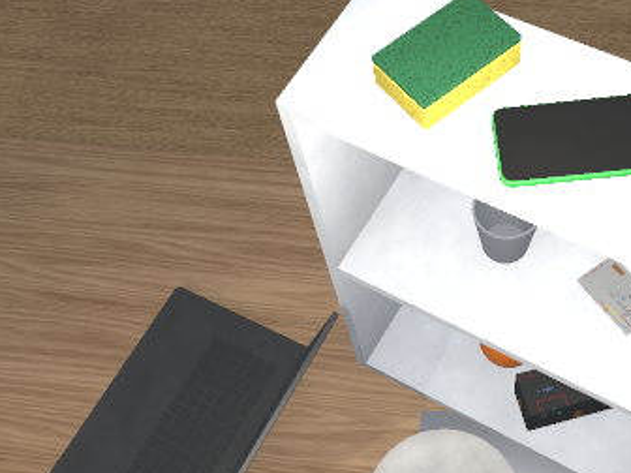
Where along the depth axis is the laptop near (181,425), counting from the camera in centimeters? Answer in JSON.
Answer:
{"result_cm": 135}
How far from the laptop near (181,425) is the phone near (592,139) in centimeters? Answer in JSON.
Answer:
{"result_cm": 81}
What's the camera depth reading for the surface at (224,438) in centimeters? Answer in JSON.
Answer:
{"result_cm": 133}
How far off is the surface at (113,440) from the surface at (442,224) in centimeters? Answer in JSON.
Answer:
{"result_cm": 60}
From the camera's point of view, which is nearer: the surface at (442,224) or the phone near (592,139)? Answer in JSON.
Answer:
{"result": "phone near (592,139)"}
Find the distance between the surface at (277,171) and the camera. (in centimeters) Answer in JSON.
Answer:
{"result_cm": 156}
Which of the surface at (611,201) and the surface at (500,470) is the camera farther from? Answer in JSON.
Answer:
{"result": "surface at (500,470)"}
